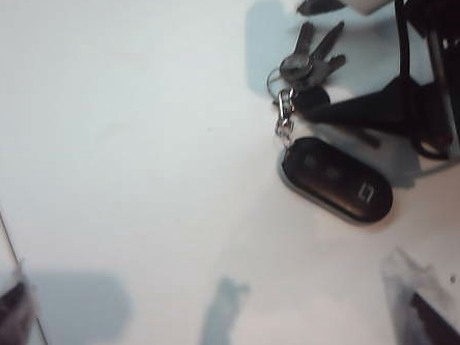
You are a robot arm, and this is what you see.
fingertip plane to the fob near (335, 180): 15.3 cm
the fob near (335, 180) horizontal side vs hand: right
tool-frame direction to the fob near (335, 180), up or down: down
